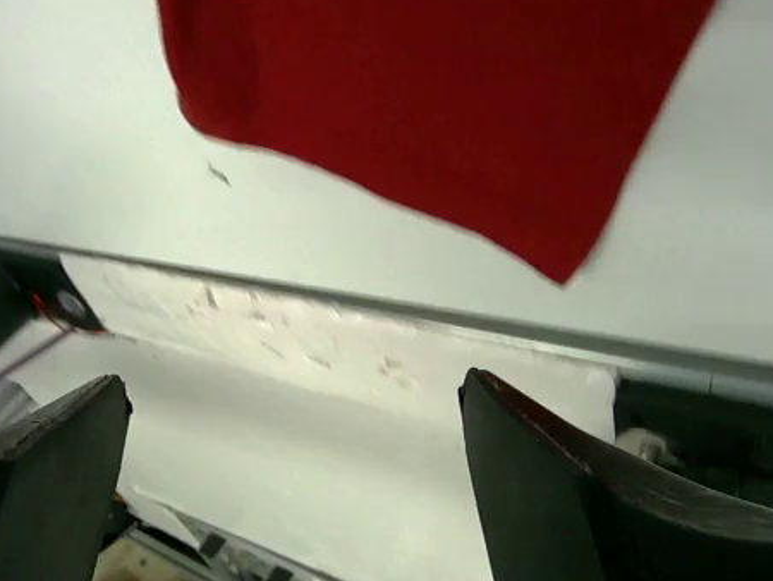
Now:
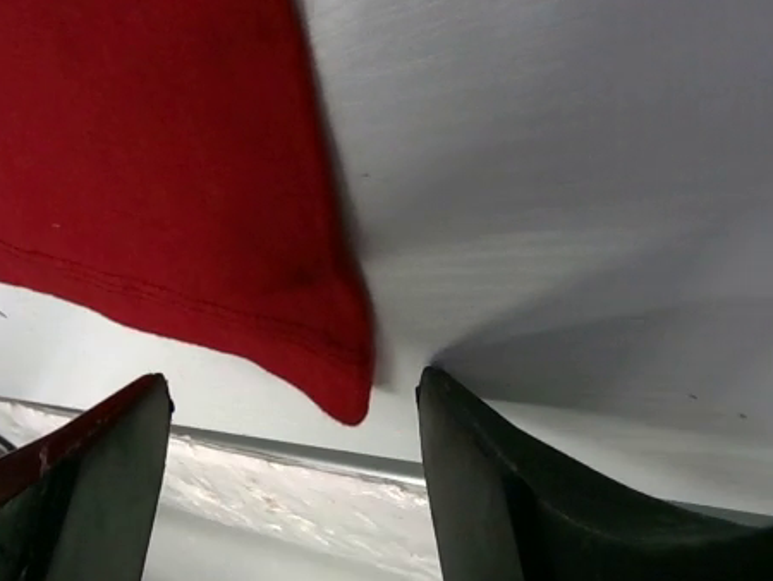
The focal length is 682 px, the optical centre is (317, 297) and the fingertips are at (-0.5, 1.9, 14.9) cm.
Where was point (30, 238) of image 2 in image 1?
[342, 121]
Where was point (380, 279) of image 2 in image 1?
[645, 172]
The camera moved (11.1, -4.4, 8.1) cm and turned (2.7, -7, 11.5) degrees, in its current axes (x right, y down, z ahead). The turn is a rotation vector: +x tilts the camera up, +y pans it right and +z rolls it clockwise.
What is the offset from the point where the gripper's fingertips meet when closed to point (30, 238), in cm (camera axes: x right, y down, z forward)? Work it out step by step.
Same point in image 1: (342, 121)
Lens distortion: small
Corrected for the turn = (342, 121) rotated by (-2.7, 7, -11.5) degrees = (392, 144)
Disparity in x = 392 − 30 = 362 px
Pixels from centre = 392 − 317 = 75 px
Depth = (focal length × move right − pixels from centre × move ahead) / disparity = (682 × 11.1 − 75 × 8.1) / 362 = (7570.2 − 607.5) / 362 = 6962.7 / 362 = 19.2 cm
Right of the camera = (x − centre x) × depth / focal length = (30 − 317) × 19.2 / 682 = -8.1 cm
Down from the camera = (y − centre y) × depth / focal length = (238 − 297) × 19.2 / 682 = -1.7 cm
Offset = (right, down, depth) − fingertips = (-8.1, -1.7, 19.2) − (-0.5, 1.9, 14.9) = (-7.6, -3.6, 4.3) cm
Between the fingers? no
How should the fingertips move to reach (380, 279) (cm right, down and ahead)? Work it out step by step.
Same point in image 1: (645, 172)
Lens distortion: small
Corrected for the turn = (645, 172) rotated by (-2.7, 7, -11.5) degrees = (719, 123)
Disparity in x = 719 − 380 = 339 px
Pixels from centre = 719 − 317 = 402 px
Depth = (focal length × move right − pixels from centre × move ahead) / disparity = (682 × 11.1 − 402 × 8.1) / 339 = (7570.2 − 3256.2) / 339 = 4314 / 339 = 12.7 cm
Right of the camera = (x − centre x) × depth / focal length = (380 − 317) × 12.7 / 682 = 1.2 cm
Down from the camera = (y − centre y) × depth / focal length = (279 − 297) × 12.7 / 682 = -0.3 cm
Offset = (right, down, depth) − fingertips = (1.2, -0.3, 12.7) − (-0.5, 1.9, 14.9) = (1.7, -2.2, -2.2) cm
Between the fingers? no
